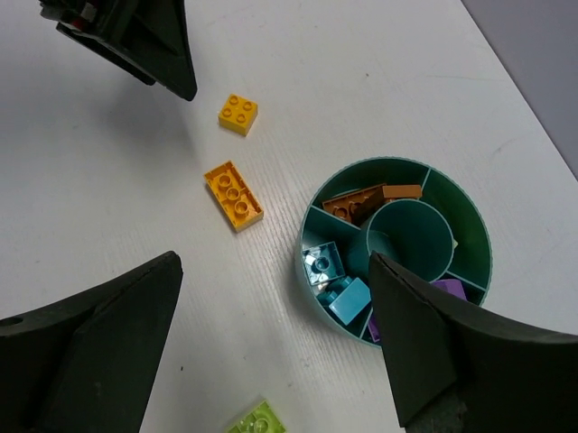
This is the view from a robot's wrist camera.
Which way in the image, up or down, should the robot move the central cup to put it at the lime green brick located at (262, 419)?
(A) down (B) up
(A) down

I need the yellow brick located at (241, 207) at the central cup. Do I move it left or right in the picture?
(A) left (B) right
(B) right

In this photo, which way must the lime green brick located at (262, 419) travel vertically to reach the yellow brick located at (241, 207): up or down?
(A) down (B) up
(B) up

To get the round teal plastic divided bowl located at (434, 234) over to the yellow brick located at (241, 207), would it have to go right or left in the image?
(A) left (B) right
(A) left

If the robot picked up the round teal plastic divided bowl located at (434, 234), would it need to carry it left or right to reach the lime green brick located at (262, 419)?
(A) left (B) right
(A) left

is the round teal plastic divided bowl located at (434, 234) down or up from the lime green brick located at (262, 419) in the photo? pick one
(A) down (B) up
(B) up

